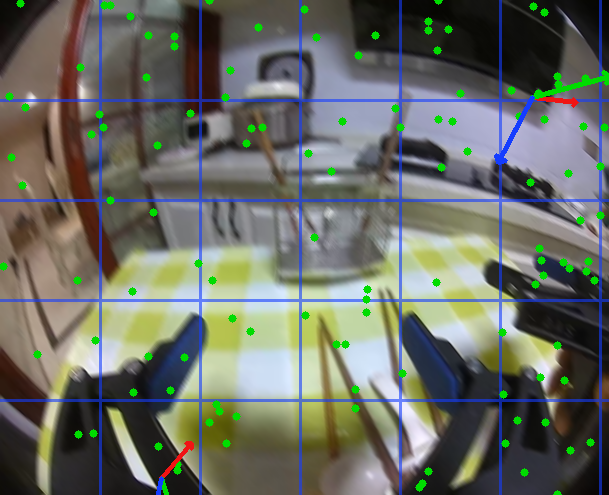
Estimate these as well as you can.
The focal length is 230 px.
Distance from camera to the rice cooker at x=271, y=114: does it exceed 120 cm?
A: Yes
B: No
B
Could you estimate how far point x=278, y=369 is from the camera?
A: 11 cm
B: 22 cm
B
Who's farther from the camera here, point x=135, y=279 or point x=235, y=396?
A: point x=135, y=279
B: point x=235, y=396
A
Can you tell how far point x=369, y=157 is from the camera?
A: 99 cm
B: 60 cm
B
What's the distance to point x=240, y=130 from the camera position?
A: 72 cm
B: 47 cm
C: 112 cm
A
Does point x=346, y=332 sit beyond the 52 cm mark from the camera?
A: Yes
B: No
B
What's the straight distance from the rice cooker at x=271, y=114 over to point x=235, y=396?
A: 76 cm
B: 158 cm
A
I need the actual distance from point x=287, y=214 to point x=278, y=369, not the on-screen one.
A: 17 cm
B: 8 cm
A
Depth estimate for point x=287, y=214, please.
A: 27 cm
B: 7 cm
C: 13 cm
A
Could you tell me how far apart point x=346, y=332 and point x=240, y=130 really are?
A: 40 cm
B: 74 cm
B
